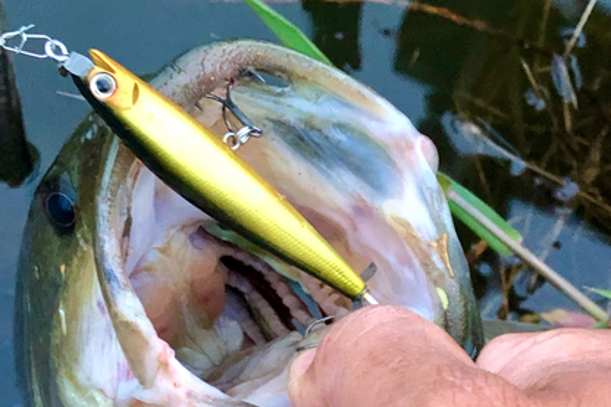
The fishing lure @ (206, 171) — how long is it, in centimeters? Around 9.3 cm.
